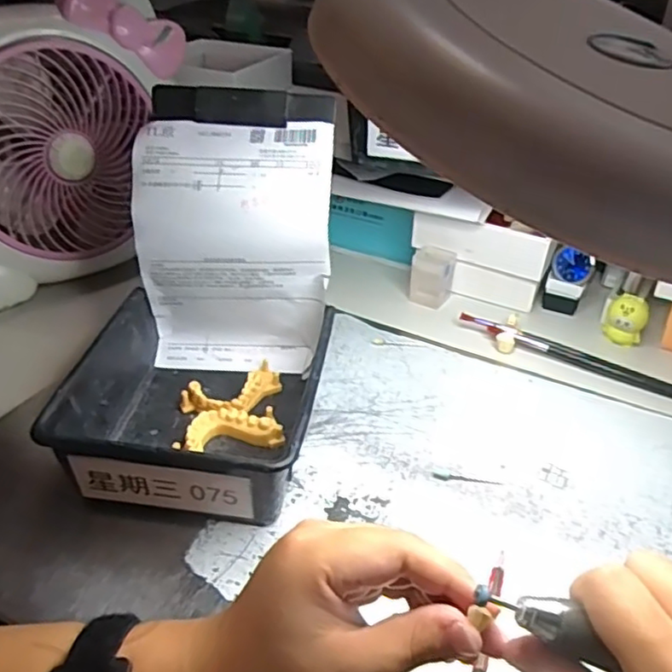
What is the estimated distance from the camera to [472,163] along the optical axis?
0.189 meters

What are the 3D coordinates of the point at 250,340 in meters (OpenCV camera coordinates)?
(-0.072, 0.004, 0.533)

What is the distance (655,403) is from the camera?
1.683 ft

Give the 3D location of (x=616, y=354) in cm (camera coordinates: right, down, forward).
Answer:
(25.2, 1.7, 56.7)

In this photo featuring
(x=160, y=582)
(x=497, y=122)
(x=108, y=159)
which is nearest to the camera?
(x=497, y=122)

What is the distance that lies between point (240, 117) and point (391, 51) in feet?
0.962

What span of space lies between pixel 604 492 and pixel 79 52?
0.553 metres

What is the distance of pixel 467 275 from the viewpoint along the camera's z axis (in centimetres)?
63.0

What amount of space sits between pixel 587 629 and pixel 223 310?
14.25 inches

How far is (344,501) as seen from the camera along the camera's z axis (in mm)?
424

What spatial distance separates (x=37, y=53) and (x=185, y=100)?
0.176m

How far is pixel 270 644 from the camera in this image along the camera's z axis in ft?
0.819

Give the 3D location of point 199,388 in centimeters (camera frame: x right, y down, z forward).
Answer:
(-10.5, 4.0, 48.6)

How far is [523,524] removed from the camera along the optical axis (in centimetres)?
41.0

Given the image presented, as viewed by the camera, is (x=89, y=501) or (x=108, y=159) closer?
(x=89, y=501)

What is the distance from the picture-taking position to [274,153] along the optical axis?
1.547 feet

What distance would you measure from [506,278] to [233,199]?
28.7 centimetres

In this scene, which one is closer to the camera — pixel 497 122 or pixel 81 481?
pixel 497 122

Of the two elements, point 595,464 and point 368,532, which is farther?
point 595,464

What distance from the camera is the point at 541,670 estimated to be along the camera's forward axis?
0.246m

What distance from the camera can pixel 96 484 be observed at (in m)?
0.398

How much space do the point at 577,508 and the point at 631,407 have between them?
0.131 meters

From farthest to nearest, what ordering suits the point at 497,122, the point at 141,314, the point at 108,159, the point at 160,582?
the point at 108,159 > the point at 141,314 > the point at 160,582 > the point at 497,122
